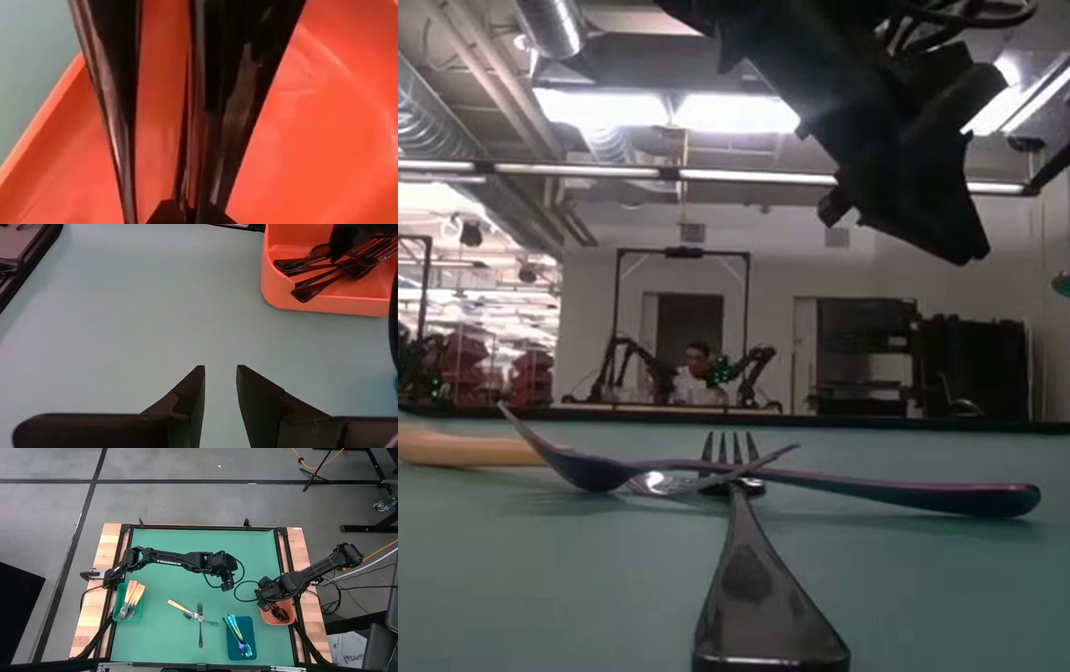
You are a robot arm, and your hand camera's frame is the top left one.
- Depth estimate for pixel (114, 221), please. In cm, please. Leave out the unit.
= 17.0
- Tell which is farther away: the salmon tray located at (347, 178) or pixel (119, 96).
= salmon tray located at (347, 178)
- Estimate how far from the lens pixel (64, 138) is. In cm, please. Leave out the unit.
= 15.3
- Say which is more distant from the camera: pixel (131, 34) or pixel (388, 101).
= pixel (388, 101)
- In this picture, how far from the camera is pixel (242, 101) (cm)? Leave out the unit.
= 8.7
